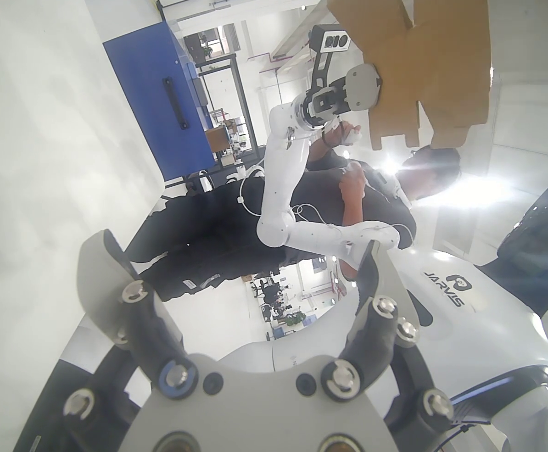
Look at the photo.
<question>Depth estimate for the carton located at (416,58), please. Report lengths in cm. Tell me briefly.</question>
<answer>24 centimeters.</answer>
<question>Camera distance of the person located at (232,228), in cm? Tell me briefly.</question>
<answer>The person located at (232,228) sits about 80 centimeters away.</answer>
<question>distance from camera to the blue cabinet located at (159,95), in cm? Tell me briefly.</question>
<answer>60 centimeters or so.</answer>
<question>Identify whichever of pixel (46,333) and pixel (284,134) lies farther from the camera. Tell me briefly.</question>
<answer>Pixel (284,134), I'd say.</answer>
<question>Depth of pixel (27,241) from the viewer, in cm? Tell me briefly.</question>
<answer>19 centimeters from the camera.</answer>
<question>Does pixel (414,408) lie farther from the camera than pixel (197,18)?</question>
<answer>No</answer>
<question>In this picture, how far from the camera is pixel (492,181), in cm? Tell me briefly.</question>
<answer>The camera is 381 centimeters from pixel (492,181).</answer>
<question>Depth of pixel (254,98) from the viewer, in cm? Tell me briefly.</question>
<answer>Estimated at 678 centimeters.</answer>
